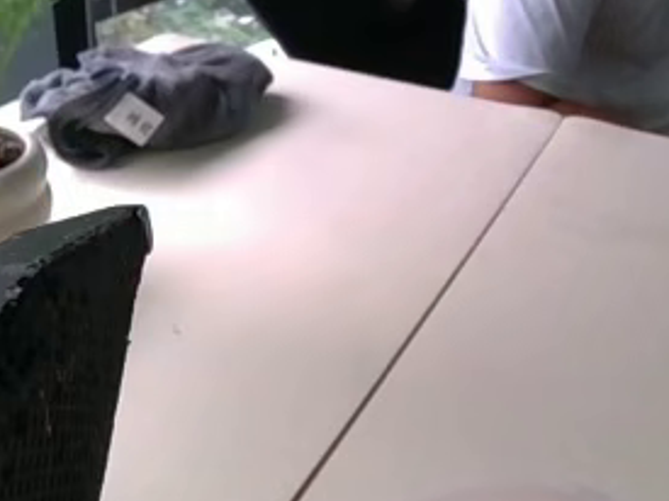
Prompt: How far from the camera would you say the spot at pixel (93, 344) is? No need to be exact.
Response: 86 millimeters.

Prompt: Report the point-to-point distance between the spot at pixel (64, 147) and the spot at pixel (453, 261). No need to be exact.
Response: 261 millimeters.

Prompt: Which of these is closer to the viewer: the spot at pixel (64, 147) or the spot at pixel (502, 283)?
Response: The spot at pixel (502, 283).

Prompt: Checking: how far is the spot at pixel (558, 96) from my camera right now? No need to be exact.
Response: 970 millimeters.

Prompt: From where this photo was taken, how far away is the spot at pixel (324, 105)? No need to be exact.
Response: 740 millimeters.

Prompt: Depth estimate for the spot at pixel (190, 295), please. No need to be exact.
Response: 515 millimeters.

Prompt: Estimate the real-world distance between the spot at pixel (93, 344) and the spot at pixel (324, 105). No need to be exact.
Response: 664 millimeters.

